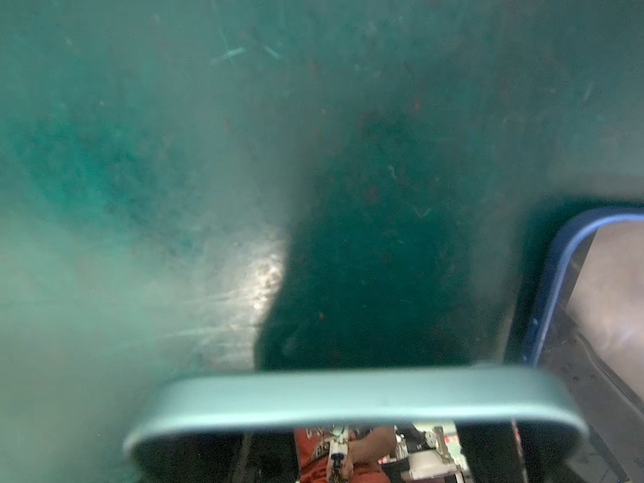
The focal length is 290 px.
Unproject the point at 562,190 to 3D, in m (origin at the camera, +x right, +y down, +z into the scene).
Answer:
(0.062, -0.012, 0.066)

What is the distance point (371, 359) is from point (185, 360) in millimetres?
68

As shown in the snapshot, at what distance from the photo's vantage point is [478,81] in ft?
0.207

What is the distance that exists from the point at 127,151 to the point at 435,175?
0.088 metres

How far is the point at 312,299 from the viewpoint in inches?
3.64

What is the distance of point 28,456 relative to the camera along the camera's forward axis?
15.1cm

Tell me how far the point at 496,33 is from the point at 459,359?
0.085 meters

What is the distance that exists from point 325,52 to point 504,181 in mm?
55

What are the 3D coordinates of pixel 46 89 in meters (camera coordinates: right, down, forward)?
(-0.076, -0.040, 0.089)

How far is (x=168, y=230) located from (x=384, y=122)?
72 mm

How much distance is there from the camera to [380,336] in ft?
0.301

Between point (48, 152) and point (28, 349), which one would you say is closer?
point (48, 152)

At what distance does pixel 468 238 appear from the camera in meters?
0.076

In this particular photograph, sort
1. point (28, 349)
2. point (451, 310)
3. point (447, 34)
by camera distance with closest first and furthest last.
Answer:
1. point (447, 34)
2. point (451, 310)
3. point (28, 349)

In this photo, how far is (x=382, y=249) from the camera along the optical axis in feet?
0.270

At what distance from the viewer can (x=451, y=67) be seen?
6.4 cm

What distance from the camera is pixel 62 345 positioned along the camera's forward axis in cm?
12.2

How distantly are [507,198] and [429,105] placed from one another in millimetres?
31

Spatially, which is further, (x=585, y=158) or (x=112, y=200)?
(x=112, y=200)

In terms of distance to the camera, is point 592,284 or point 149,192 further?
point 149,192

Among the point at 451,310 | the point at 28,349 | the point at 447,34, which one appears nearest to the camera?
the point at 447,34

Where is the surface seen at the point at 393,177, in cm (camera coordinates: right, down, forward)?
(2.0, -1.6, 7.5)

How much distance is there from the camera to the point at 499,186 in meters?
0.069
